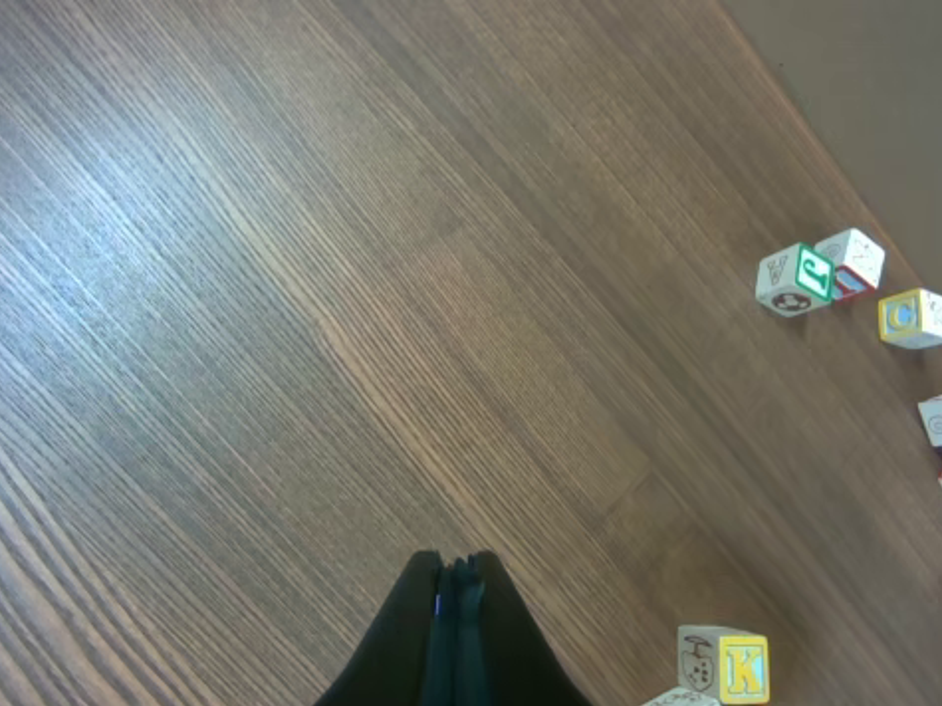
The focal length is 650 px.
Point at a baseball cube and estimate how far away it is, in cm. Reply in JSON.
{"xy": [913, 314], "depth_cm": 41.5}
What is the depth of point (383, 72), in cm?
33.7
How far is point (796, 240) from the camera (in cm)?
42.3
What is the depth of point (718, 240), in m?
0.397
